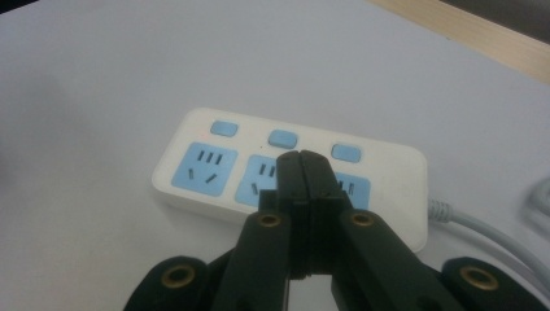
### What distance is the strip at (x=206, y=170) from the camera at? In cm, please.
17.8

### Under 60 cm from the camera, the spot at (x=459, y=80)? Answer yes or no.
yes

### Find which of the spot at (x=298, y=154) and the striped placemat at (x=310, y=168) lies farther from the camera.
not visible

